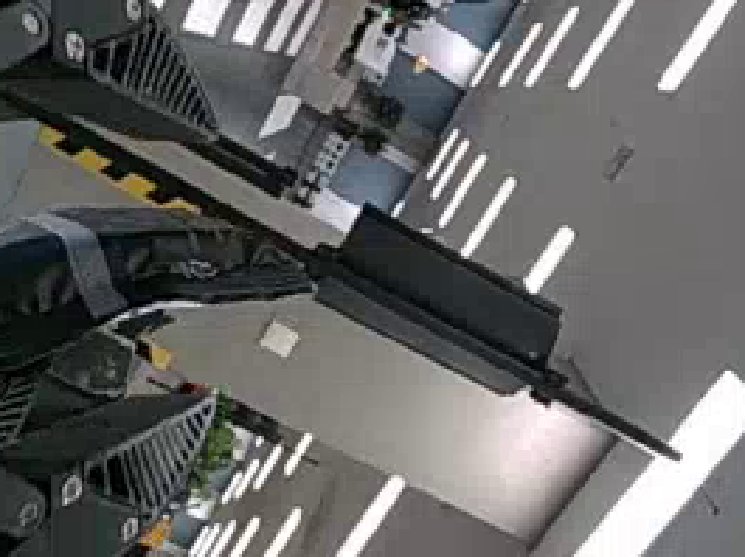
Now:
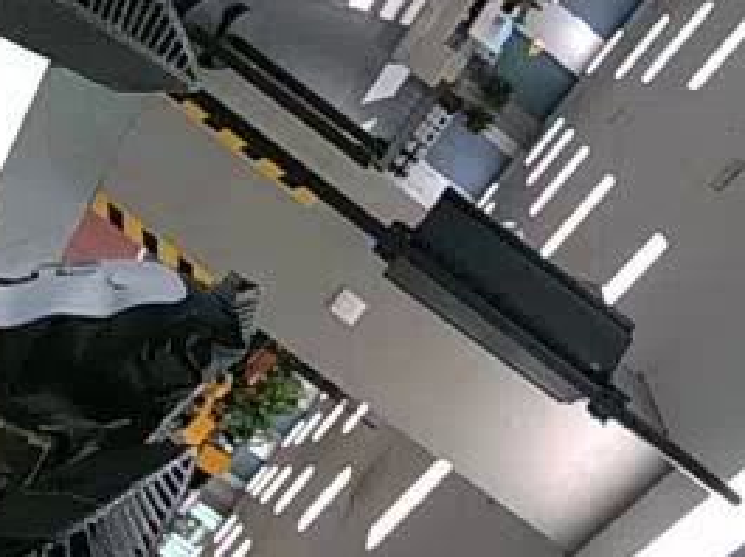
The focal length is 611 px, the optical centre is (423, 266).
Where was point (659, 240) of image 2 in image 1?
[565, 233]
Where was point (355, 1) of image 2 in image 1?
[239, 36]
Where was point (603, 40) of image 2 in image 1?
[482, 52]
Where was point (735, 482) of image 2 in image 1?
[673, 441]
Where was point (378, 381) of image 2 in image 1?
[319, 406]
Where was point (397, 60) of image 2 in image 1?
[287, 91]
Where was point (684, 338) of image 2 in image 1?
[604, 319]
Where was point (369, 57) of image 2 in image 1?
[259, 91]
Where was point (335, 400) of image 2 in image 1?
[272, 442]
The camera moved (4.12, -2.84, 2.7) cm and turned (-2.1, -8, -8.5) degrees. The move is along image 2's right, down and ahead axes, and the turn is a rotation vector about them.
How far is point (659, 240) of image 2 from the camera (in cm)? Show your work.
In image 1: (565, 233)
Lens distortion: small
Corrected for the turn = (565, 233) rotated by (2.1, 8, 8.5) degrees = (664, 237)
Disparity in x = 664 - 659 = 5 px, too small to triangulate
Depth by eye: about 419.4 cm
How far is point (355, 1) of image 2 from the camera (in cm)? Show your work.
In image 1: (239, 36)
Lens distortion: small
Corrected for the turn = (239, 36) rotated by (2.1, 8, 8.5) degrees = (363, -1)
Disparity in x = 363 - 355 = 8 px, too small to triangulate
Depth by eye: about 375.0 cm
